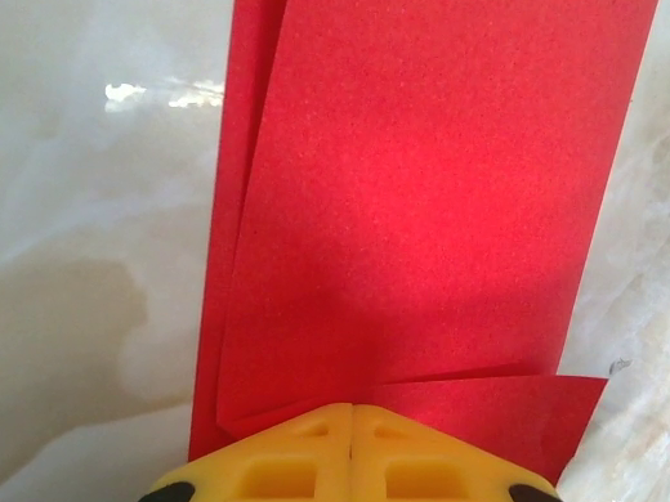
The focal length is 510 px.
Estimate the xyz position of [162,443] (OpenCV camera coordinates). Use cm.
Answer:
(-2.5, 2.8, 7.5)

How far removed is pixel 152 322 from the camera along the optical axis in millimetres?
68

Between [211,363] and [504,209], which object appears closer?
[211,363]

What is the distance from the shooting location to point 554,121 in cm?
10.2

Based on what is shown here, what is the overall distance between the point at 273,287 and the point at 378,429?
0.094 feet

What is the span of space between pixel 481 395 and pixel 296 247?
65 millimetres

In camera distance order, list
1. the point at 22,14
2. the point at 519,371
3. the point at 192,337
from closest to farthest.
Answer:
the point at 22,14 < the point at 192,337 < the point at 519,371

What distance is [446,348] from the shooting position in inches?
4.09

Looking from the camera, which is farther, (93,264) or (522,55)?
(522,55)

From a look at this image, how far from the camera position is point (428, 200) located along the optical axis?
0.089 metres

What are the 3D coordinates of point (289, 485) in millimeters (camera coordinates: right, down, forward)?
(-7, 34, 73)

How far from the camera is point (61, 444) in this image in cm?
6.6

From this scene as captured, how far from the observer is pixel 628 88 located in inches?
4.46

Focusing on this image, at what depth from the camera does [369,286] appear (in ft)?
0.286

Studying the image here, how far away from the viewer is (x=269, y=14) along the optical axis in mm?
64

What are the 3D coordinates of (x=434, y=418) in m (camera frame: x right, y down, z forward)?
(0.021, 0.036, 0.108)

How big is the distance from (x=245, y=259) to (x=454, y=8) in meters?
0.051

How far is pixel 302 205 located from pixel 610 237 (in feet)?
0.310

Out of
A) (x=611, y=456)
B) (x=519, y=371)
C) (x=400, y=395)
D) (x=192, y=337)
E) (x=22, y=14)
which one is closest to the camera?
(x=22, y=14)

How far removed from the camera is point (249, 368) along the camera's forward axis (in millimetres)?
78

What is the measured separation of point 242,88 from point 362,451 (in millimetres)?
52

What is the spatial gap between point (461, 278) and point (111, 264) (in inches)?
2.54

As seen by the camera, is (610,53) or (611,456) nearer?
(610,53)
